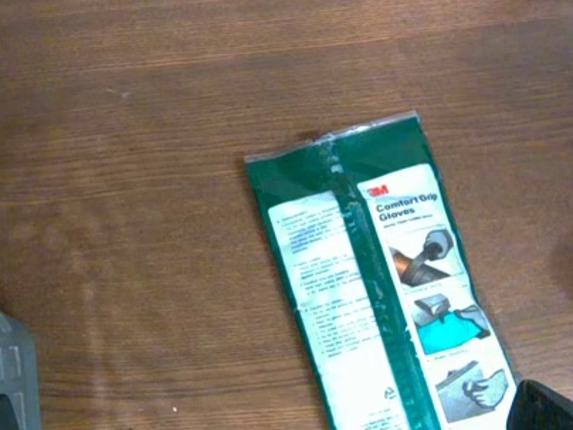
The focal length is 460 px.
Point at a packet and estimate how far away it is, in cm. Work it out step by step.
Position in the image: (413, 373)
Edge pixels: (309, 356), (477, 303)
Size in pixels = √((477 - 309)² + (356 - 303)²) = 176 px
Real size ≈ 12.6 cm
Depth = focal length · real size / size in pixels = 460 · 12.6 / 176 = 32.9 cm
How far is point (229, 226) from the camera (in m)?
0.364
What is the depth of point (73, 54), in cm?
39.5
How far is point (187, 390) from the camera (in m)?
0.348
